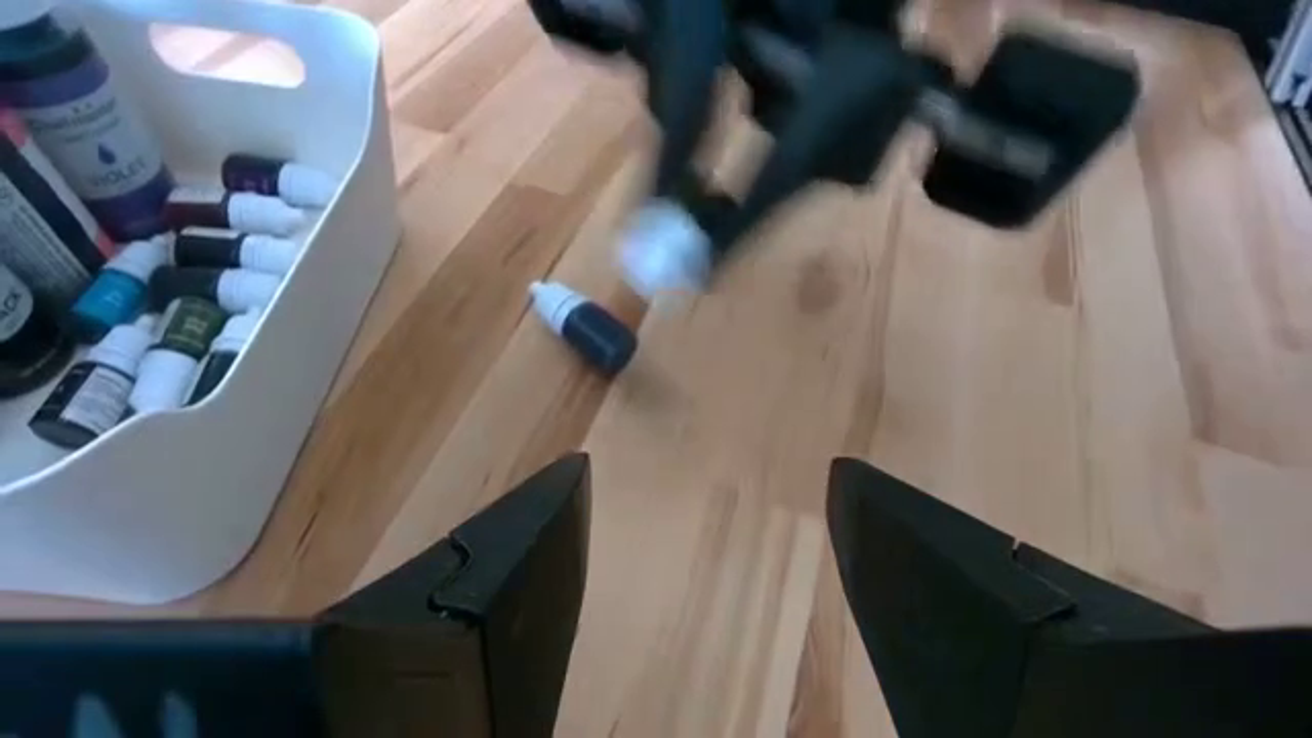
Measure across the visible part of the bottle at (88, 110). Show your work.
True size ≈ 3.1 cm
Opposite edges: (43, 148), (114, 89)
Size in pixels = √((114 - 43)² + (148 - 89)²) = 92 px
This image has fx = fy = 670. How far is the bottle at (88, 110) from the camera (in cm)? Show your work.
Distance = focal length · true size / size in pixels = 670 · 3.1 / 92 = 22.6 cm
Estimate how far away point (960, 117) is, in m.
0.204
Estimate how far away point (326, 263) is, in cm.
21.8
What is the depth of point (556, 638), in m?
0.082
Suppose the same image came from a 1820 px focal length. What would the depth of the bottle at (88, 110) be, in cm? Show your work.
Distance = focal length · true size / size in pixels = 1820 · 3.1 / 92 = 61.3 cm
